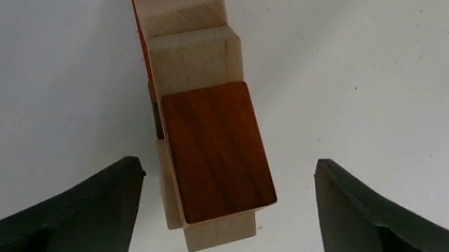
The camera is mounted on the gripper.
Prompt: How far left or right of the fingertips is the long pale tan block at (189, 8), in meters?
Response: Should be 0.013 m left.

Prompt: Give the depth of the shorter tan block at (215, 233) relative to the camera. (Unit: meters)
Response: 0.171 m or so.

Prompt: Give the straight-line distance between the separate small orange-red block at (223, 175) and the tool tip. (Unit: meters)
Response: The gap is 0.018 m.

Prompt: Moving forward 0.06 m along where it's aimed, does the hand stay short of the long pale tan block at (189, 8)?
Response: No

